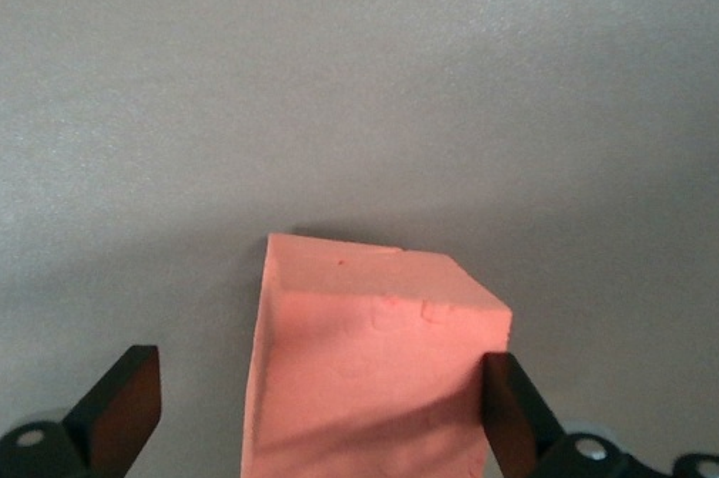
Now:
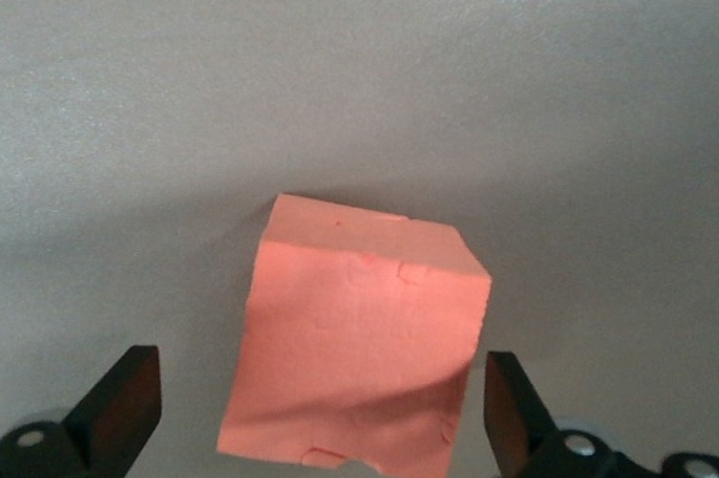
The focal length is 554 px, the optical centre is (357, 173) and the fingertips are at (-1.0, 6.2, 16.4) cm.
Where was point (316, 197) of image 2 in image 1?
[308, 232]
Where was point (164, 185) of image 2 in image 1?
[154, 223]
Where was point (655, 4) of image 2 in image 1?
[635, 27]
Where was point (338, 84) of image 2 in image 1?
[324, 117]
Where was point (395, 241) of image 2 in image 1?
[403, 277]
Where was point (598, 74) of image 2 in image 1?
[582, 97]
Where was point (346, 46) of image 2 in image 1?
[331, 79]
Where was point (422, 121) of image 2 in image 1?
[409, 150]
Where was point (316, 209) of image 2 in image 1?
[314, 248]
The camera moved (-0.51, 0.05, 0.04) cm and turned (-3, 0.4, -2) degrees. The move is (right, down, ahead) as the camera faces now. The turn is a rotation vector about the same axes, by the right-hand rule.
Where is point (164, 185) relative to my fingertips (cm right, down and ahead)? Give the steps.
Match in image 1: (154, 223)
Lens distortion: small
Without the rotation = (154, 223) rotated by (3, -0.4, 2) degrees = (149, 187)
Parallax in x = 149 - 164 = -15 px
Pixels from centre = 149 - 357 = -208 px
Depth = (focal length * move right - pixels from centre * move ahead) / parallax = (554 * (-0.51) - (-208) * 0.04) / (-15) = (-282.54 - (-8.32)) / (-15) = -274.22 / (-15) = 18.3 cm
Right of the camera = (x - centre x) * depth / focal length = (164 - 357) * 18.3 / 554 = -6.4 cm
Down from the camera = (y - centre y) * depth / focal length = (185 - 173) * 18.3 / 554 = 0.4 cm
From the fingertips = (right, down, depth) - fingertips = (-6.4, 0.4, 18.3) - (-1.0, 6.2, 16.4) = (-5.4, -5.8, 1.9) cm
Between the fingers? no
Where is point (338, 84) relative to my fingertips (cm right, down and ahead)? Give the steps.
Match in image 1: (324, 117)
Lens distortion: small
Without the rotation = (324, 117) rotated by (3, -0.4, 2) degrees = (322, 86)
Parallax in x = 322 - 338 = -16 px
Pixels from centre = 322 - 357 = -35 px
Depth = (focal length * move right - pixels from centre * move ahead) / parallax = (554 * (-0.51) - (-35) * 0.04) / (-16) = (-282.54 - (-1.4)) / (-16) = -281.14 / (-16) = 17.6 cm
Right of the camera = (x - centre x) * depth / focal length = (338 - 357) * 17.6 / 554 = -0.6 cm
Down from the camera = (y - centre y) * depth / focal length = (84 - 173) * 17.6 / 554 = -2.8 cm
From the fingertips = (right, down, depth) - fingertips = (-0.6, -2.8, 17.6) - (-1.0, 6.2, 16.4) = (0.4, -9.0, 1.2) cm
Between the fingers? no
